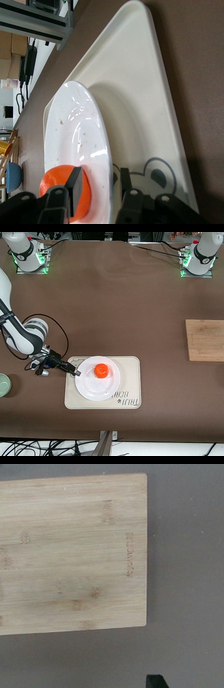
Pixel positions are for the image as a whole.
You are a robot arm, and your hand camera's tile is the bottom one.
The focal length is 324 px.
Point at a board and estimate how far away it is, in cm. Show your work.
Pixel: (52, 551)
Opposite edges: (29, 480), (37, 632)
Size in pixels = √((37 − 29)² + (632 − 480)²) = 152 px
Actual size ≈ 23.5 cm
Depth = focal length × actual size ÷ size in pixels = 324 × 23.5 ÷ 152 = 50.1 cm
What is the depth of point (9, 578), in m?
0.488
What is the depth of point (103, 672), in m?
0.553
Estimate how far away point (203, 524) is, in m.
0.486
